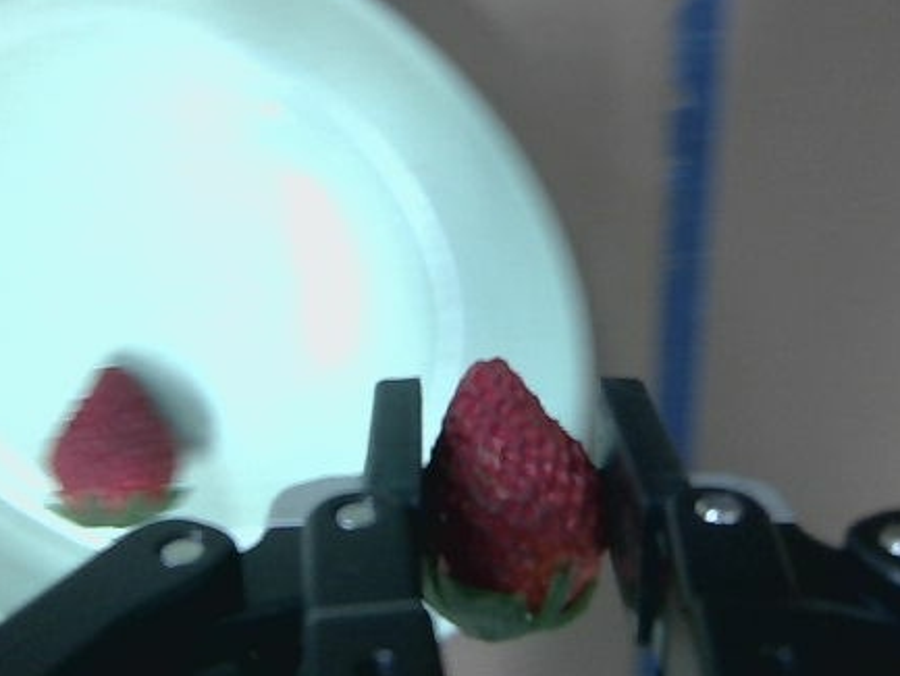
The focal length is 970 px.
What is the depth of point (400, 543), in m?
0.11
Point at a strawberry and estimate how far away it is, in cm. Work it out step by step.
Pixel: (506, 489)
Opposite edges: (514, 636), (522, 380)
Apparent size = √((522 - 514)² + (636 - 380)²) = 256 px
Real size ≈ 3.7 cm
Distance = focal length · real size / apparent size = 970 · 3.7 / 256 = 14.0 cm
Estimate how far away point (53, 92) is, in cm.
21.9
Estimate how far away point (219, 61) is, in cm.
20.9
